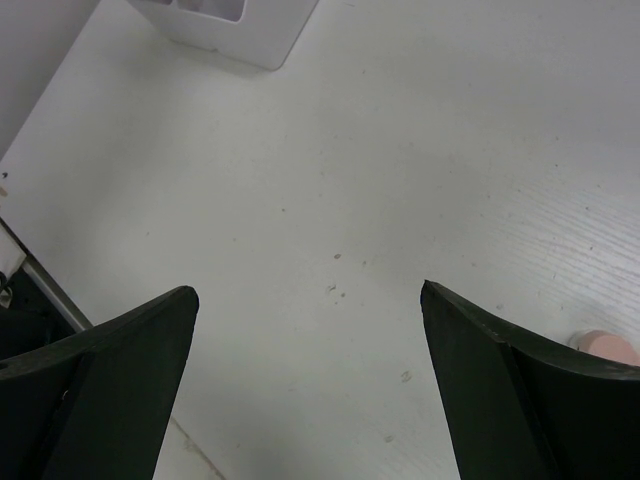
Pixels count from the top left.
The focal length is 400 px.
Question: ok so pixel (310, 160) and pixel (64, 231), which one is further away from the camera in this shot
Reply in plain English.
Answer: Pixel (64, 231) sits farther back.

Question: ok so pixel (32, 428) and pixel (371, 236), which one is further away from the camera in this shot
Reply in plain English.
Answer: Pixel (371, 236) sits farther back.

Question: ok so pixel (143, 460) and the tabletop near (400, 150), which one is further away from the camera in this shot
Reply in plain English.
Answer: The tabletop near (400, 150) sits farther back.

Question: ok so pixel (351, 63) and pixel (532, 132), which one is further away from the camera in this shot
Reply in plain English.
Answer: Pixel (351, 63) sits farther back.

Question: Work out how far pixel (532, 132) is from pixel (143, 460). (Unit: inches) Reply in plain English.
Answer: 12.3 inches

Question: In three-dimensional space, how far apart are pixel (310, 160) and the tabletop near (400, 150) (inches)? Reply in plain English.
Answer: It's about 3.2 inches.

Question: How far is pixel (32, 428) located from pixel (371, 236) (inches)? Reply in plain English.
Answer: Approximately 10.8 inches.

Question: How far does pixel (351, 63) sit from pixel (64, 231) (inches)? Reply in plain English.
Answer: Just about 15.3 inches.

